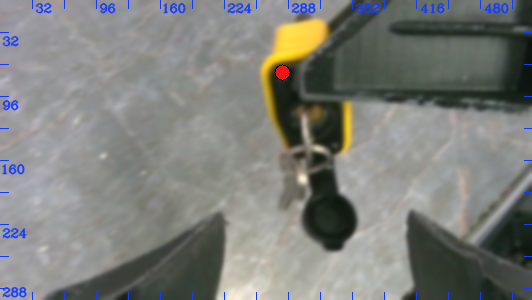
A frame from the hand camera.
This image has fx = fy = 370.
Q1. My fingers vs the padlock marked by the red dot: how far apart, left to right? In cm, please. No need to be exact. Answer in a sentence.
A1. For the fingers to line up with the padlock marked by the red dot, the hand should shift 1 cm left.

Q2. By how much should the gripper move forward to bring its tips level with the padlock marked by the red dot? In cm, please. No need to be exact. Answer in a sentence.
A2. The approach depth from the fingertips to the padlock marked by the red dot is about 3 cm.

